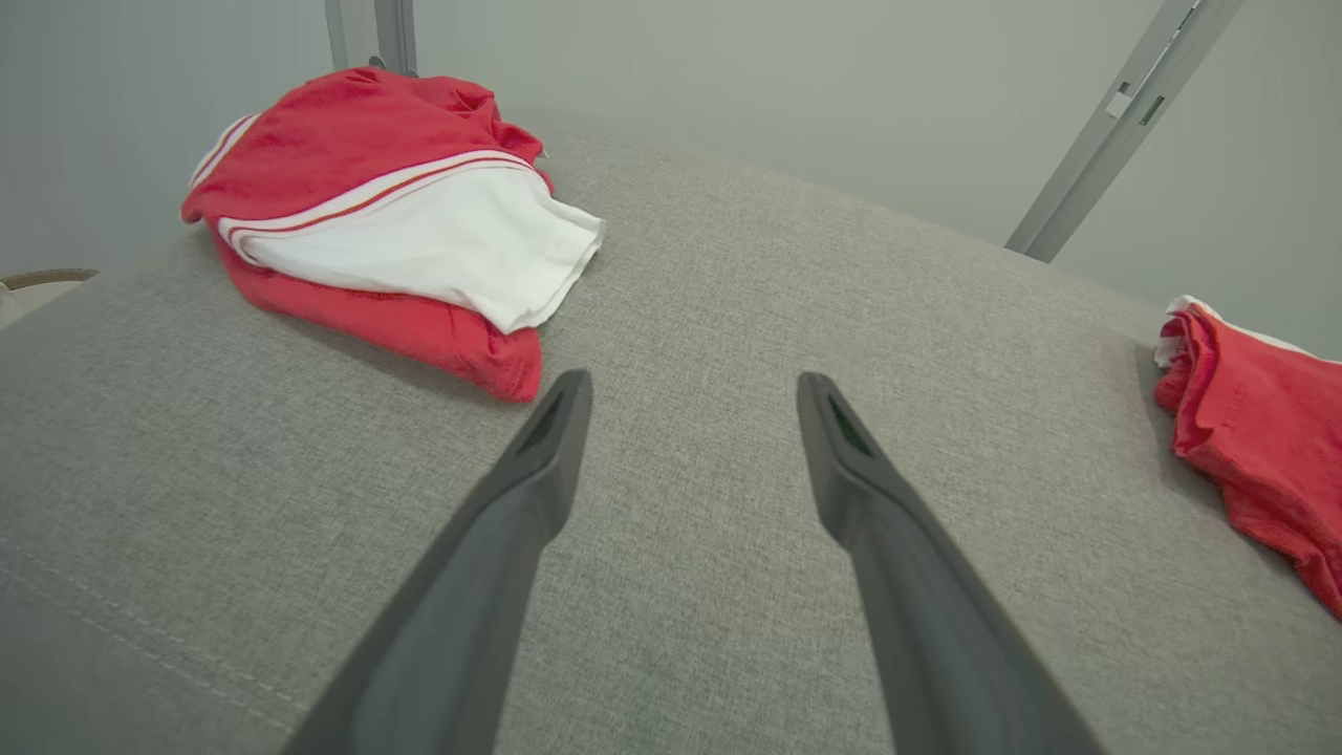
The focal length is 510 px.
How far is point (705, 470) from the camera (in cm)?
19.8
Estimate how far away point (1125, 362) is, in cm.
31.1
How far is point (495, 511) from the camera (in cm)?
7.3
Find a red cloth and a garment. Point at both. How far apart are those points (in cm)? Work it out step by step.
Red cloth: at (1223, 386), depth: about 24.2 cm
Garment: at (398, 237), depth: about 23.2 cm
Offset in the image plane: about 40.7 cm
Depth offset = 24.2 - 23.2 = 1.0 cm
Straight-line distance = sqrt(offset in the image plane^2 + depth offset^2) = sqrt(40.7^2 + 1.0^2) = 40.7 cm
